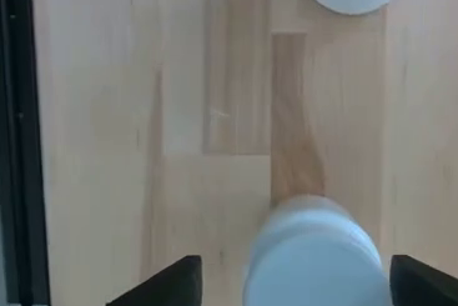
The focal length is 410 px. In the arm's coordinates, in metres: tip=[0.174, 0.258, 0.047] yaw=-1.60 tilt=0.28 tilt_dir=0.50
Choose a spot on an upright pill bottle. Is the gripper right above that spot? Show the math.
Upright pill bottle: at (316, 285)
Spot straight below the gripper: (305, 277)
Offset right in the image ~ 0.003 m
Offset up in the image ~ 0.000 m
Image right, in the arm's axes = (cos(yaw), sin(yaw)) = (cos(-1.60), sin(-1.60)) = (-0.029, -1.000)
Image up, in the arm's axes = (-sin(yaw), cos(yaw)) = (1.000, -0.029)
Move = offset right * image right + offset up * image up = 0.003 * (-0.029, -1.000) + 0.000 * (1.000, -0.029) = (0.000, -0.003) m
Goal = tip + move = (0.174, 0.258) + (0.000, -0.003) = (0.174, 0.255) m
Distance to move = sqrt(0.000**2 + (-0.003)**2) = 0.003 m
Lined up (within 0.02 m)? 0.003 < 0.02, so yes
